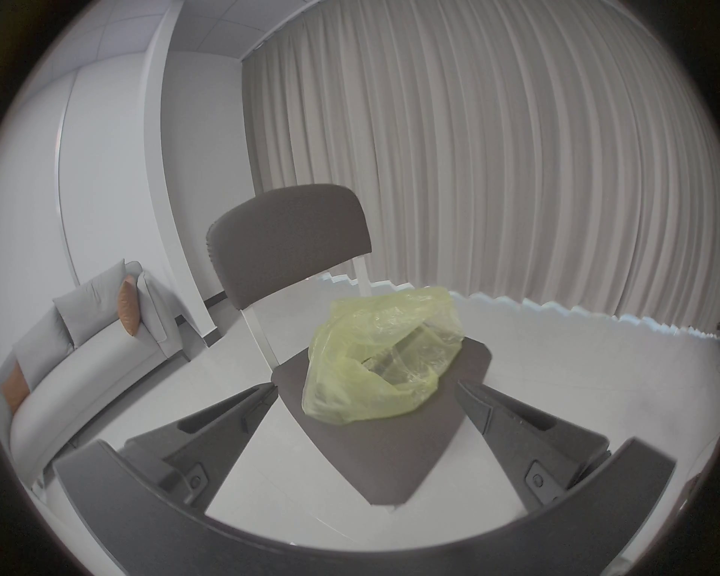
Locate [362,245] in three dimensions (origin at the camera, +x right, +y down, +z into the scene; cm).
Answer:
(0.5, -11.8, 51.7)

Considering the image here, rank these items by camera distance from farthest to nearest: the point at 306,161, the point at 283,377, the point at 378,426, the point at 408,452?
the point at 306,161 > the point at 283,377 > the point at 378,426 > the point at 408,452

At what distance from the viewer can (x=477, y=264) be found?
1242 millimetres

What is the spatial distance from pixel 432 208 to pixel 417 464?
137.8 cm

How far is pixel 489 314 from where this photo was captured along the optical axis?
3.763 ft

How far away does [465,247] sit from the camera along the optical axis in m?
1.221

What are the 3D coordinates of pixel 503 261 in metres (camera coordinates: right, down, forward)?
(0.949, -0.185, 1.110)

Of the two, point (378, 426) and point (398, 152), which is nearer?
point (378, 426)

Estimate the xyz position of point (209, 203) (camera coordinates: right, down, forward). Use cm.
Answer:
(-154.7, -87.8, 157.0)

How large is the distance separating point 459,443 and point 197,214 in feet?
8.325

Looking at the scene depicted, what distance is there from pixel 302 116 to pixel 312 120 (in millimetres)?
154

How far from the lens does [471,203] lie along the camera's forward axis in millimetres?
1069

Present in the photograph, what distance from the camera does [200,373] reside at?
3.077ft

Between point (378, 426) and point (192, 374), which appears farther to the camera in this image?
point (192, 374)

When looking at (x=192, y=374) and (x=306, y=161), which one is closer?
(x=192, y=374)

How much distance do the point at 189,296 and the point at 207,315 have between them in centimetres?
19.1

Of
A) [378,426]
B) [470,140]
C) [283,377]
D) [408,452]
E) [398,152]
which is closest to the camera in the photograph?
[408,452]

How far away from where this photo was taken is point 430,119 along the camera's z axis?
3.157ft

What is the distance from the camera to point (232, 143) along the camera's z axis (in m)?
1.595

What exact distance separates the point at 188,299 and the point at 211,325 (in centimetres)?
25.9

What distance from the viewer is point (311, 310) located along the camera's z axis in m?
1.493

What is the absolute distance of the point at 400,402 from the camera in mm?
255

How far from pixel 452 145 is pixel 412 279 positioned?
1.024m
